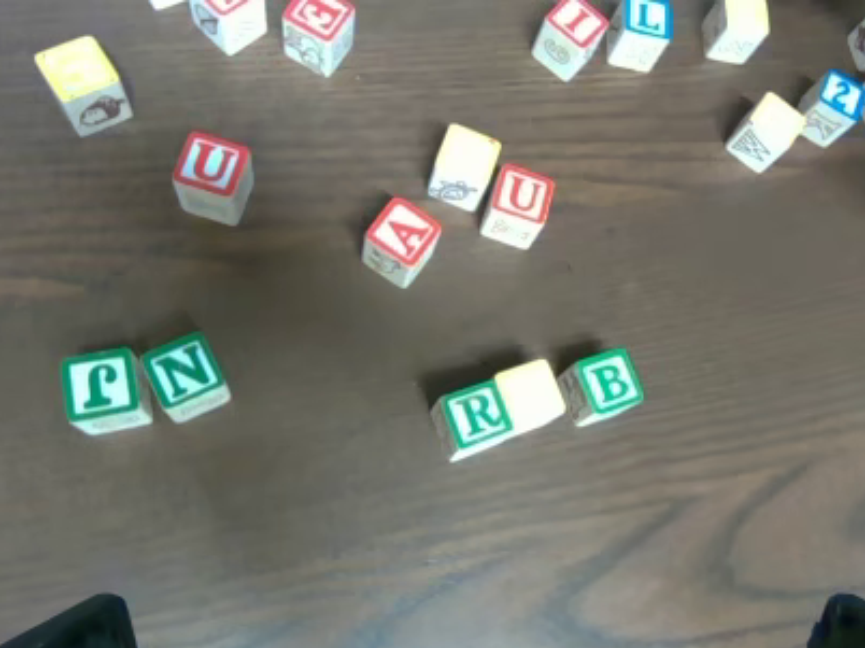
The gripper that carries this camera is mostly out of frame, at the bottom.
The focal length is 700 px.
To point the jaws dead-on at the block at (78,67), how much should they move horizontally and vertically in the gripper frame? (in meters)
left 0.192 meters, up 0.064 meters
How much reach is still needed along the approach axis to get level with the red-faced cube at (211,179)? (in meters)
0.280 meters
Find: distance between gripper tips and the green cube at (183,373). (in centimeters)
25.8 centimeters
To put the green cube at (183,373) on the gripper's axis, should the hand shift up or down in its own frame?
down
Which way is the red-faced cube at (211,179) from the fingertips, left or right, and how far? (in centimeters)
left 12.5 centimeters
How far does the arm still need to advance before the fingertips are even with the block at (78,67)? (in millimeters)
305 millimeters
